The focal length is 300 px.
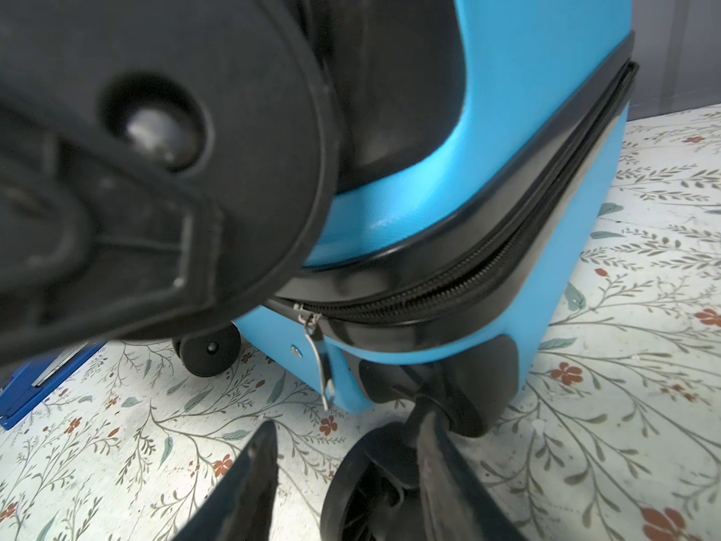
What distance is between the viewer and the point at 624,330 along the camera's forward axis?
0.669 feet

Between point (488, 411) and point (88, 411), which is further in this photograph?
point (88, 411)

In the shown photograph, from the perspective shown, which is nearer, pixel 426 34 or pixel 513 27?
pixel 426 34

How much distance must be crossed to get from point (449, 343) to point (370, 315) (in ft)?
0.10

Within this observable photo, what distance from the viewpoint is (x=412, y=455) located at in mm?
131

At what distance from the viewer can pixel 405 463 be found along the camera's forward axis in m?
0.13

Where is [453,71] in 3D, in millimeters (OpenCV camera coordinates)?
(24, -48, 79)

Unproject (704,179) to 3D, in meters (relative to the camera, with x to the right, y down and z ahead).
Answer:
(0.306, -0.076, 0.280)

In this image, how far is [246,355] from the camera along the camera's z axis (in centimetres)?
32.2

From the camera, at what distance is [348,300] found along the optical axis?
10.2cm

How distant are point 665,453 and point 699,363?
0.06 metres

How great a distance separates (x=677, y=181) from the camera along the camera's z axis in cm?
29.1

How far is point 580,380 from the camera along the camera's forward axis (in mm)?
190

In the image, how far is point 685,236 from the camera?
24.2 cm

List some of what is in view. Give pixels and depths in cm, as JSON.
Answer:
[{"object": "wheel", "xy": [367, 483], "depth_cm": 13.2}]

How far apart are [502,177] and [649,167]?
34.0cm

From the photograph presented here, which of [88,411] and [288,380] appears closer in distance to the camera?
[288,380]

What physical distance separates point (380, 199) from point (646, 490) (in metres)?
0.18
